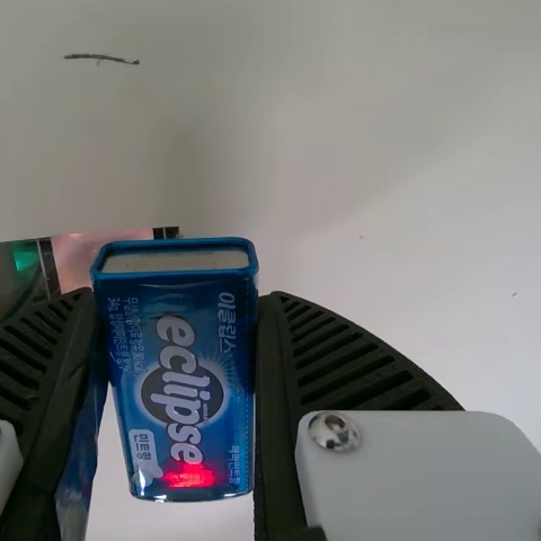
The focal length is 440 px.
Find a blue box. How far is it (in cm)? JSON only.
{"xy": [175, 299], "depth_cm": 10.7}
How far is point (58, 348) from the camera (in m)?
0.096
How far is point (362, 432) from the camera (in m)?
0.067
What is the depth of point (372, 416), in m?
0.069
